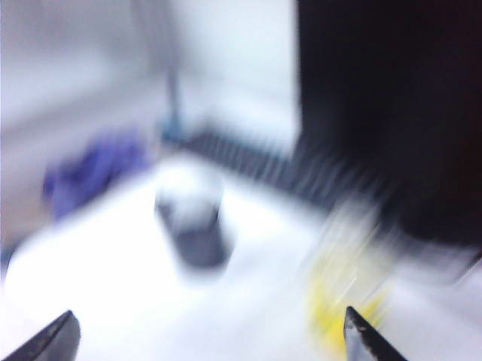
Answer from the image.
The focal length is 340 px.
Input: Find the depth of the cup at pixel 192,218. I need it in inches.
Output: 15.2 in
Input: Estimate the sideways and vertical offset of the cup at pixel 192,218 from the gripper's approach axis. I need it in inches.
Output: left by 2.2 in, down by 6.2 in
